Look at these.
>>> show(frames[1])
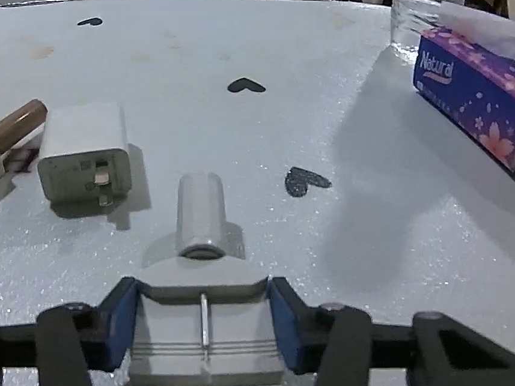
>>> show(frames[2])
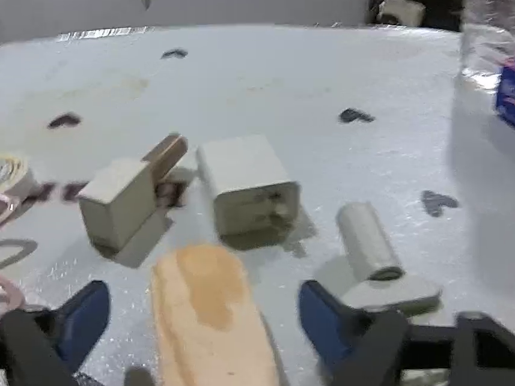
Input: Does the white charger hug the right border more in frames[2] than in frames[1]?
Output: yes
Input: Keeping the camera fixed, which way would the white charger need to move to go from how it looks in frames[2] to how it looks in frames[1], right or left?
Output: left
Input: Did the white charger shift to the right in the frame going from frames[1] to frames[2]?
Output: yes
